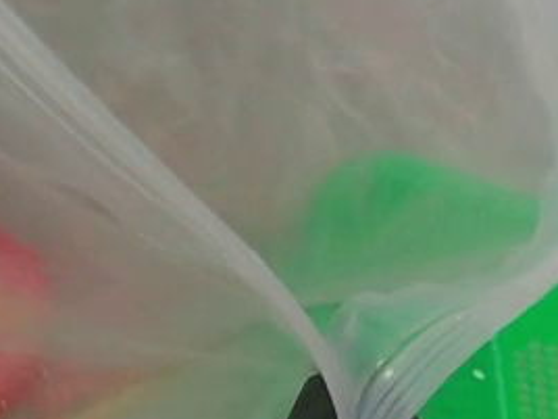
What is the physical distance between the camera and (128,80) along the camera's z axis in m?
0.501

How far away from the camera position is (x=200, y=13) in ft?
1.734

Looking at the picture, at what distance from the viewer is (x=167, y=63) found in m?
0.513

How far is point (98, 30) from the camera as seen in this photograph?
0.505 metres

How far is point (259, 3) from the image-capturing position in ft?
1.772

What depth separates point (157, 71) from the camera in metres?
0.509

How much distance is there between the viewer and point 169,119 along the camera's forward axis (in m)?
0.501

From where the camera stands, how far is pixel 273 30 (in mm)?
535

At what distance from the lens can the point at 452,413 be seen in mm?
522
